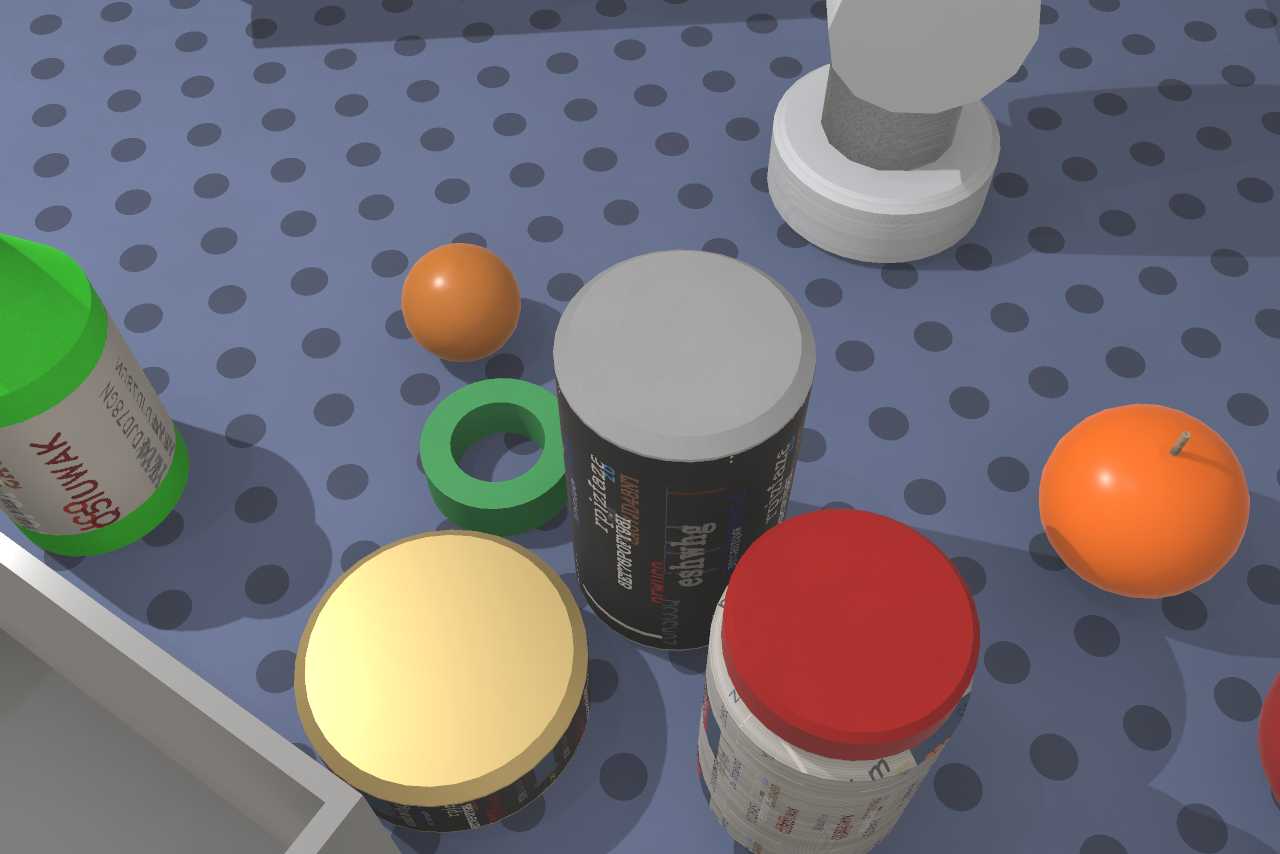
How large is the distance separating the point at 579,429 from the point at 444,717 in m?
0.10

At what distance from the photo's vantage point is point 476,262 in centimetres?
41.8

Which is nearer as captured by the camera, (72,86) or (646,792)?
(646,792)

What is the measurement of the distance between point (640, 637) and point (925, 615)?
12.3 cm

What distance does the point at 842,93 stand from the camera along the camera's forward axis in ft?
1.43

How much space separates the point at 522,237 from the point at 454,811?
235mm

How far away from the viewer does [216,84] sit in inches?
20.88

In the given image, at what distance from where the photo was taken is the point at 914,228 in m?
0.45

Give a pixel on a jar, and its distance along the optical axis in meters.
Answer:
[832,681], 0.264 meters

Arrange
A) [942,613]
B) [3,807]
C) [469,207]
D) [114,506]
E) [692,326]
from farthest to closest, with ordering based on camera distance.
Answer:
[469,207] > [114,506] > [3,807] > [692,326] > [942,613]

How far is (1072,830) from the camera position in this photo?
35.1 cm

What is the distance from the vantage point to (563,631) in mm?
348

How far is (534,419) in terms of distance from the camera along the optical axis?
16.24 inches

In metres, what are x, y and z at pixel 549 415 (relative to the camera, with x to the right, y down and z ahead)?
(-0.031, -0.004, 0.409)

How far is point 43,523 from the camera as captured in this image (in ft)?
1.25

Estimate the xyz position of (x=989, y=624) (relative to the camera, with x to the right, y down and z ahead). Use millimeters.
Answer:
(113, 64, 387)

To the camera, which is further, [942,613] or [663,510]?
[663,510]

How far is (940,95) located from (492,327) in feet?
0.57

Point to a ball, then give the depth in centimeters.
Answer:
[461, 302], 41.3 centimeters
